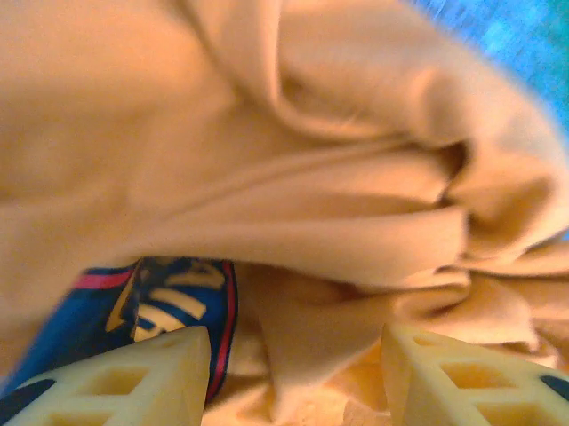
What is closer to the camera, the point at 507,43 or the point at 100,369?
the point at 100,369

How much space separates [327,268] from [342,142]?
0.043m

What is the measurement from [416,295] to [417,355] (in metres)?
0.044

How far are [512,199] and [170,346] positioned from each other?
0.364 feet

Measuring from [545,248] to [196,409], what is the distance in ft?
0.408

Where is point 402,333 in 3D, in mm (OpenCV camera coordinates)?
(27, 28, 82)

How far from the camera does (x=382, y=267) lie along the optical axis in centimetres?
10.6

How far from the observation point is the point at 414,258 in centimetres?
10.7

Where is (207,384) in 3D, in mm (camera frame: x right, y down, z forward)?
(-24, 50, 101)

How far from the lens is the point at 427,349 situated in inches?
2.91

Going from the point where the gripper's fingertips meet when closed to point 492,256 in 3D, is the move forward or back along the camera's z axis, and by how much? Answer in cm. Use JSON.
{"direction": "forward", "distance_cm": 2.4}

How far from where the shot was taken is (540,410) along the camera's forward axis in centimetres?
5.5

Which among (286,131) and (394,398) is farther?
(286,131)

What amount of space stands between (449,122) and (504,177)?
26 mm

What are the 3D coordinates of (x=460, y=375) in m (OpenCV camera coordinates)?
(0.035, 0.033, 0.071)

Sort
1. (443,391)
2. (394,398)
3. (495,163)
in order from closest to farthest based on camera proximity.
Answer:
(443,391) < (394,398) < (495,163)

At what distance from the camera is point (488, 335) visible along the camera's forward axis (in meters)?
0.108

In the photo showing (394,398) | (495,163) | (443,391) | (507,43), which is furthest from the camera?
(507,43)

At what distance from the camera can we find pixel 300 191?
0.358 feet

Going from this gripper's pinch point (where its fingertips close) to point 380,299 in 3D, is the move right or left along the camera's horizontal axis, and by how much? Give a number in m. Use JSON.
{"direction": "right", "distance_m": 0.028}

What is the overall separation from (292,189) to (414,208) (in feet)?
0.134

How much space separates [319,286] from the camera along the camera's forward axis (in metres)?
0.118

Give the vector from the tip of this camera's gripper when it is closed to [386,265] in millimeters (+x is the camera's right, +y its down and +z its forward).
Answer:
(28, -19, 14)

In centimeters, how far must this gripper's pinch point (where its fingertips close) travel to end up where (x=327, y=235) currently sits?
3.2

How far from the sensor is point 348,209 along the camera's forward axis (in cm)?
11.0

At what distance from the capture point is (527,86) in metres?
0.305

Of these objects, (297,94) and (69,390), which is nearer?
(69,390)
